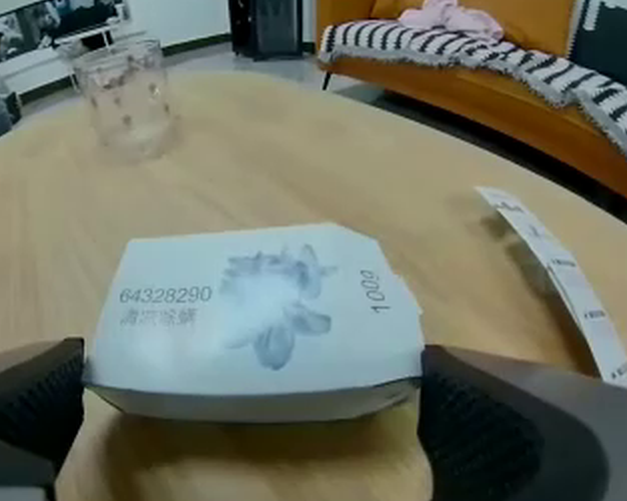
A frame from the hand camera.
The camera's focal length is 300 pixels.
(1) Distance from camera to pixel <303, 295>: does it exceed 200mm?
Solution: No.
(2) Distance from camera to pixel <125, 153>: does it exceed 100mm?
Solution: Yes.
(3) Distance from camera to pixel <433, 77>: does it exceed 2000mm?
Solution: No.
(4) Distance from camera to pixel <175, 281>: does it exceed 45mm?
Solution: Yes.
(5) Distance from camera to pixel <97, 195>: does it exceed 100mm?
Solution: Yes.
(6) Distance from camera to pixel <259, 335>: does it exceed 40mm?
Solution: Yes.
